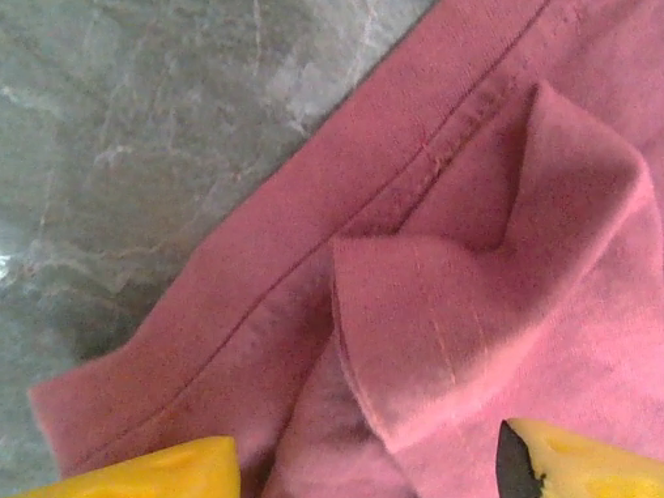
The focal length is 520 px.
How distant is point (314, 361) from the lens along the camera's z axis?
4.24 inches

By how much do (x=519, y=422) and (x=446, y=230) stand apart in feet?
0.132

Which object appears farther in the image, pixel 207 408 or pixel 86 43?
pixel 207 408

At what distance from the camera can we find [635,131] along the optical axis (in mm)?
116

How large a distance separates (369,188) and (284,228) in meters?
0.018

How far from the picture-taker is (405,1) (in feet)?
0.291

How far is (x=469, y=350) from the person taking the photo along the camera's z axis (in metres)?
0.095

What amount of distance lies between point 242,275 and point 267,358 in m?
0.019

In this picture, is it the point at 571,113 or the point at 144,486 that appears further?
the point at 571,113

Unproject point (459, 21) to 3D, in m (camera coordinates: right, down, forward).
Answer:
(0.023, -0.041, 0.091)

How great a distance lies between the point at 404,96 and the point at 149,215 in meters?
0.052

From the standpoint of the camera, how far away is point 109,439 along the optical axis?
10.4 centimetres

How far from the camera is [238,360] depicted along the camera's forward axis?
0.107 meters

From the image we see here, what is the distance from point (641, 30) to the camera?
0.333 ft

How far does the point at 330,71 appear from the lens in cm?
9.1

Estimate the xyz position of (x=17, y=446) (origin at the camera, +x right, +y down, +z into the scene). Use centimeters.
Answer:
(-6.6, 4.2, 11.0)

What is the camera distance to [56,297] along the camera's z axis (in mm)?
98

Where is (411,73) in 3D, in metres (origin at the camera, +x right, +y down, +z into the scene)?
(0.015, -0.032, 0.093)

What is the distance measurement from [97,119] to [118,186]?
0.038 ft

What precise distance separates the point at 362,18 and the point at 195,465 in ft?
0.255
